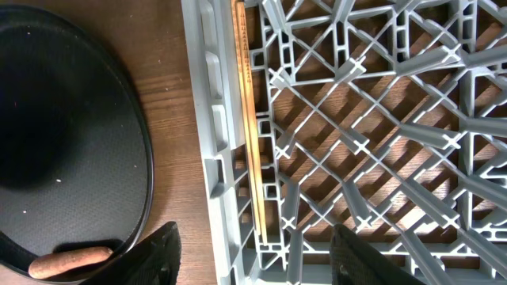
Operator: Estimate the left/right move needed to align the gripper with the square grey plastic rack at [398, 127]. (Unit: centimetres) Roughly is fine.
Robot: right 14 cm
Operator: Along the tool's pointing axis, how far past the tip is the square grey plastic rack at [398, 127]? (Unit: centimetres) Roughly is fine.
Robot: 15 cm
